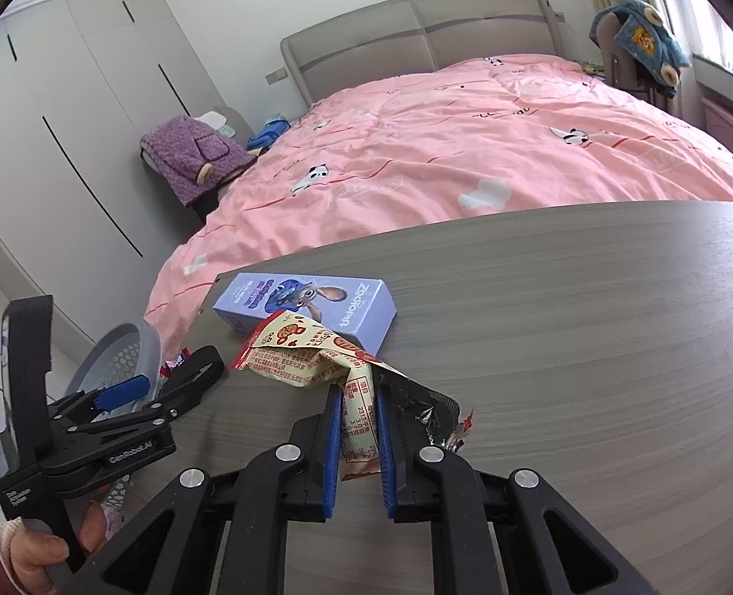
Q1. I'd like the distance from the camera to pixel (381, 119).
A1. Roughly 90.2 centimeters.

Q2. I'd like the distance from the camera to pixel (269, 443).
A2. Roughly 17.7 centimeters.

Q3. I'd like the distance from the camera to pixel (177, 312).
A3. Roughly 51.6 centimeters.

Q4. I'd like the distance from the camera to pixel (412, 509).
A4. Roughly 5.8 centimeters.

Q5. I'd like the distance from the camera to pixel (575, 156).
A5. Roughly 37.8 centimeters.

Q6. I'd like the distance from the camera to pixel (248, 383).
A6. Roughly 21.8 centimeters.

